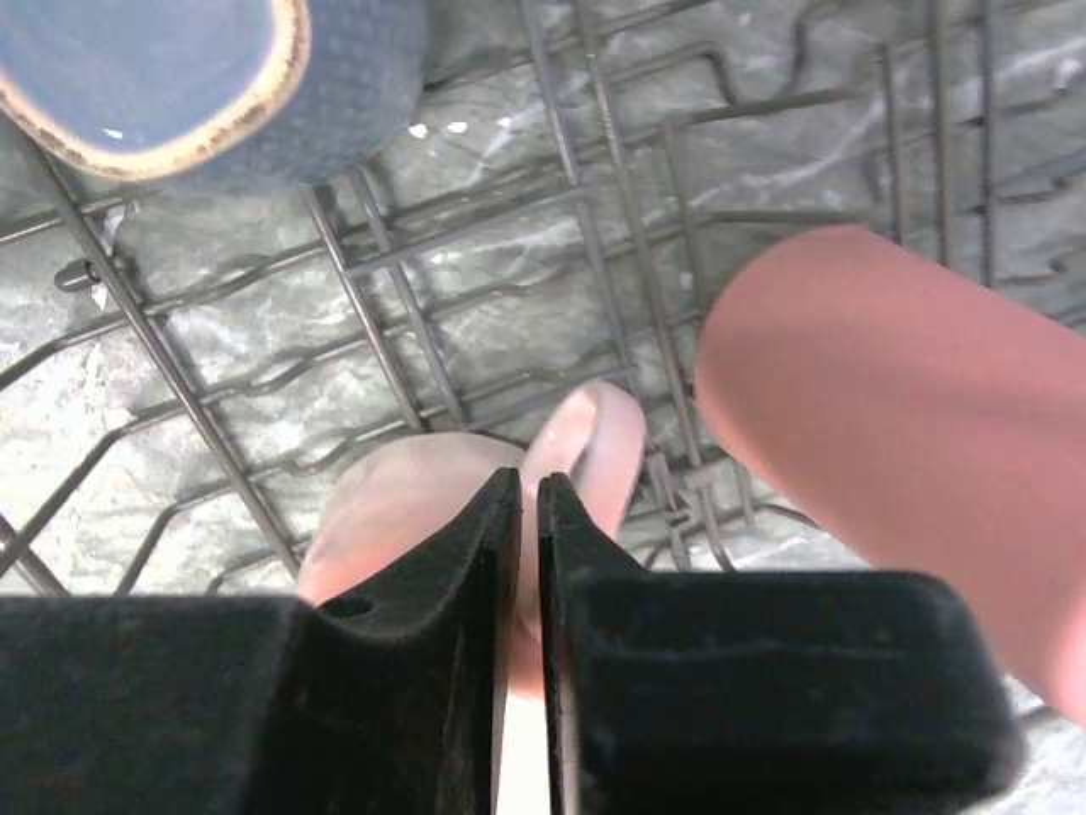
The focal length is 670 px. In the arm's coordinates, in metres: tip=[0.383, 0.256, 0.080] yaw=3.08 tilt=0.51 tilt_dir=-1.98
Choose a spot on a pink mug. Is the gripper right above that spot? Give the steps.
Pink mug: at (906, 403)
Spot straight below the gripper: (504, 369)
Gap right in the image ≈ 0.079 m
Gap up in the image ≈ 0.018 m (as if seen from straight overhead; perspective puts the point's pixel below the landing spot)
Image right, in the arm's axes = (cos(yaw), sin(yaw)) = (cos(3.08), sin(3.08)) = (-0.998, 0.062)
Image up, in the arm's axes = (-sin(yaw), cos(yaw)) = (-0.062, -0.998)
Move = gap right * image right + gap up * image up = 0.079 * (-0.998, 0.062) + 0.018 * (-0.062, -0.998) = (-0.080, -0.013) m
Goal = tip + move = (0.383, 0.256) + (-0.080, -0.013) = (0.303, 0.243) m
Distance to move = sqrt((-0.080)^2 + (-0.013)^2) = 0.081 m
Lined up (within 0.02 m)? 0.081 >= 0.02, so no
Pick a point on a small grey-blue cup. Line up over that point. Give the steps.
Small grey-blue cup: at (197, 94)
Spot straight below the gripper: (504, 369)
Gap right in the image ≈ -0.049 m
Gap up in the image ≈ 0.077 m
Image right, in the arm's axes = (cos(yaw), sin(yaw)) = (cos(3.08), sin(3.08)) = (-0.998, 0.062)
Image up, in the arm's axes = (-sin(yaw), cos(yaw)) = (-0.062, -0.998)
Move = gap right * image right + gap up * image up = -0.049 * (-0.998, 0.062) + 0.077 * (-0.062, -0.998) = (0.044, -0.080) m
Goal = tip + move = (0.383, 0.256) + (0.044, -0.080) = (0.427, 0.176) m
Distance to move = sqrt(0.044^2 + (-0.080)^2) = 0.091 m
Lined up already (within 0.02 m)? 0.091 >= 0.02, so no
